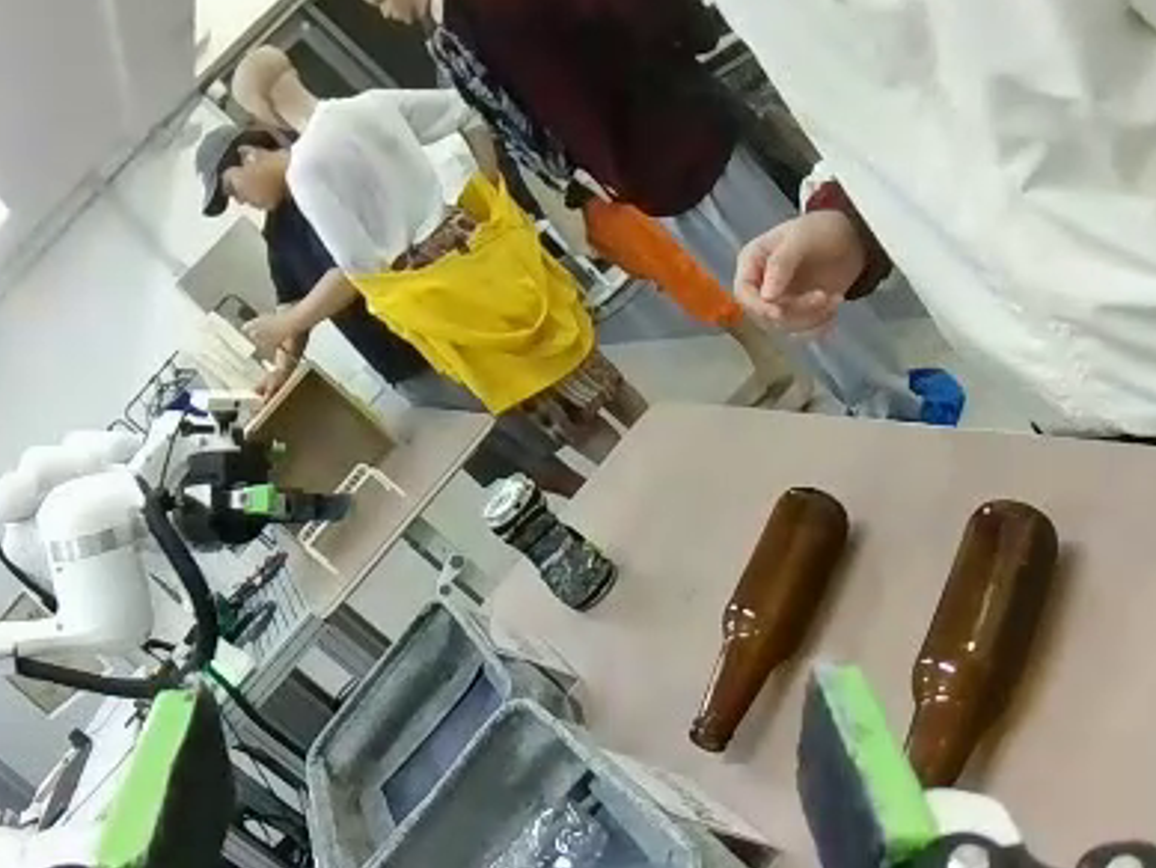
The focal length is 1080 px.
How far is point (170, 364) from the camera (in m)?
5.468
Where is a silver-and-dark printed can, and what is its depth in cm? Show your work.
Location: (572, 563)
Edge pixels: (491, 486), (603, 597)
Apparent span = sqrt((603 - 491)^2 + (597 - 486)^2) = 158 px
Real span: about 14.2 cm
Depth = focal length * real span / apparent span = 1080 * 14.2 / 158 = 97.1 cm
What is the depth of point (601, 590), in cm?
96.7
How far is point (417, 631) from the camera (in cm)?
102.3
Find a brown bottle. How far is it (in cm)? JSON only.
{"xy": [800, 545], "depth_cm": 68.8}
